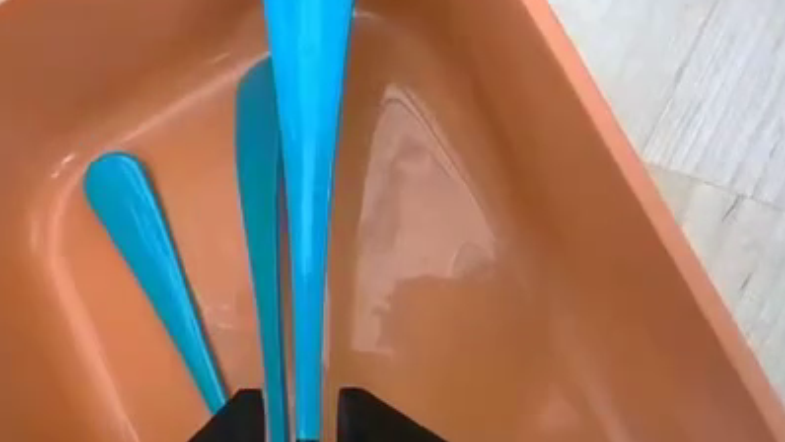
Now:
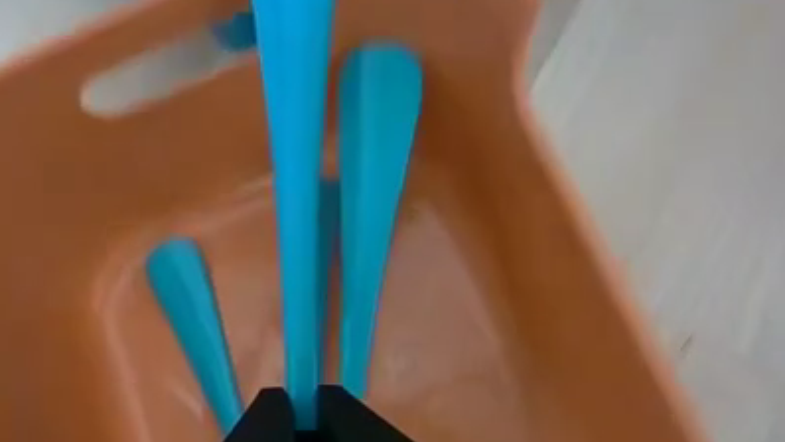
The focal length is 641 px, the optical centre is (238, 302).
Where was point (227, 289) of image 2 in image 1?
[177, 202]
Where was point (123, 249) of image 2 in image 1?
[54, 170]
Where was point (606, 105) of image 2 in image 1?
out of view
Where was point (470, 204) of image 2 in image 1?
[452, 63]
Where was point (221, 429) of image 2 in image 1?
[184, 362]
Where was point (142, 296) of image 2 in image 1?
[86, 222]
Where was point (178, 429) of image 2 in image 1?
[139, 366]
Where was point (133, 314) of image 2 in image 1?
[77, 243]
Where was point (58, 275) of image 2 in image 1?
out of view
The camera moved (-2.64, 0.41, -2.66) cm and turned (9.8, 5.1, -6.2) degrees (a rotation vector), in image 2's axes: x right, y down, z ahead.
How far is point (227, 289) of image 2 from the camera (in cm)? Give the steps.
Same point in image 1: (177, 202)
Lens distortion: small
Corrected for the turn = (177, 202) rotated by (-9.8, -5.1, 6.2) degrees = (125, 303)
Parallax in x = 125 - 227 = -102 px
Pixels from centre = 125 - 238 = -113 px
Depth = (focal length * move right - pixels from centre * move ahead) / parallax = (641 * (-2.64) - (-113) * (-2.66)) / (-102) = (-1692.24 - 300.58) / (-102) = -1992.82 / (-102) = 19.5 cm
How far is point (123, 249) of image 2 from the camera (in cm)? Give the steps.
Same point in image 1: (54, 170)
Lens distortion: small
Corrected for the turn = (54, 170) rotated by (-9.8, -5.1, 6.2) degrees = (5, 257)
Parallax in x = 5 - 123 = -118 px
Pixels from centre = 5 - 238 = -233 px
Depth = (focal length * move right - pixels from centre * move ahead) / parallax = (641 * (-2.64) - (-233) * (-2.66)) / (-118) = (-1692.24 - 619.78) / (-118) = -2312.02 / (-118) = 19.6 cm
